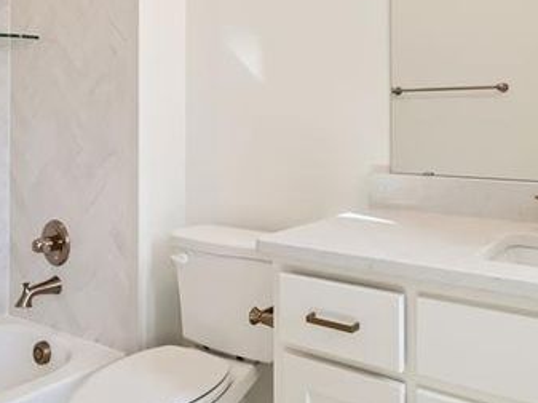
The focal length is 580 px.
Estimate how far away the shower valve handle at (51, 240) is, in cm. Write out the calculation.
Edges: (67, 227), (44, 259)
Actual size ≈ 14.3 cm
Size in pixels = √((67 - 44)² + (259 - 227)²) = 39 px
Distance = focal length · actual size / size in pixels = 580 · 14.3 / 39 = 212.7 cm
